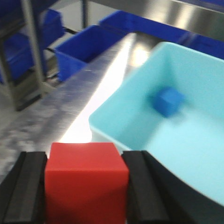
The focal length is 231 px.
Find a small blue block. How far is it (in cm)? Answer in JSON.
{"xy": [167, 101], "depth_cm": 39.5}
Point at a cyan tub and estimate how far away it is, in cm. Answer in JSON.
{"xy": [204, 154], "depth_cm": 36.0}
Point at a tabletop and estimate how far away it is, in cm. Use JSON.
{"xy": [50, 121], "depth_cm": 41.1}
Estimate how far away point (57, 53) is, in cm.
103.8
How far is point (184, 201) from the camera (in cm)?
7.0
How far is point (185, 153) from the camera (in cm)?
36.1
